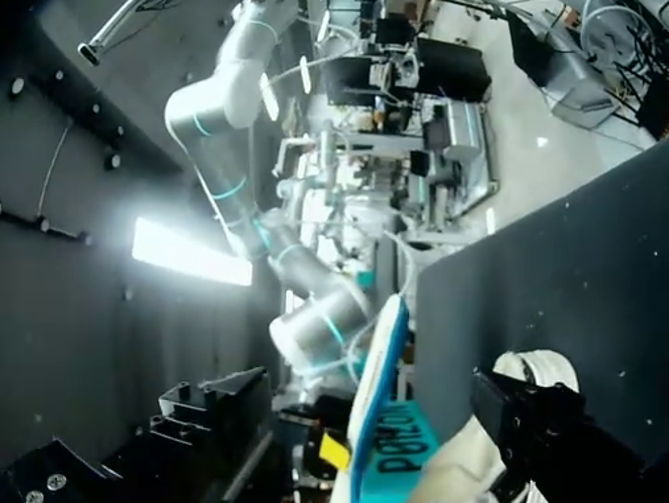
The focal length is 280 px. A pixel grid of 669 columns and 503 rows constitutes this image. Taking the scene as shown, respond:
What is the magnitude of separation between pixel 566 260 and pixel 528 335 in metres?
0.09

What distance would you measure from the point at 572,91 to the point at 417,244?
1037mm

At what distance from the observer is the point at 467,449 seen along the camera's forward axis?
0.18m

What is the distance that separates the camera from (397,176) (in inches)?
154.40

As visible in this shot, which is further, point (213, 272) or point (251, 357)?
point (251, 357)

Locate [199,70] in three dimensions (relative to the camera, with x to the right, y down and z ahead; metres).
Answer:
(-1.876, -2.441, 2.845)

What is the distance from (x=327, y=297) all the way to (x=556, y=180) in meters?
1.20

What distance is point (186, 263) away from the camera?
243.7cm

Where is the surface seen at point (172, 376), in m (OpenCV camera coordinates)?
(-2.158, 1.528, 2.897)

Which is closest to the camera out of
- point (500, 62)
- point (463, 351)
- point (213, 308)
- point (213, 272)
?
point (463, 351)

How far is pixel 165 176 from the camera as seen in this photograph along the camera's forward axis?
8.797 feet

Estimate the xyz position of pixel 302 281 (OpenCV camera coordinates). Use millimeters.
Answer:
(-61, 57, 532)

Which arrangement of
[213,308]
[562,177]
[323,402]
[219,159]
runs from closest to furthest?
[323,402] < [219,159] < [562,177] < [213,308]

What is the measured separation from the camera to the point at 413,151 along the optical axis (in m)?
2.22

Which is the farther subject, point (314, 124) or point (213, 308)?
point (314, 124)

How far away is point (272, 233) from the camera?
66.8cm

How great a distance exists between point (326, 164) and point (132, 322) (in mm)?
2547

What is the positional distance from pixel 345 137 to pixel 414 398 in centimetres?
181.7

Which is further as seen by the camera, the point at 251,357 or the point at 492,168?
the point at 251,357

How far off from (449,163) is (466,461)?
2.27 meters

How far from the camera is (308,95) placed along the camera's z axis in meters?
5.32

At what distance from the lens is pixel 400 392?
134.3 cm

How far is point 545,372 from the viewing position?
14.5cm
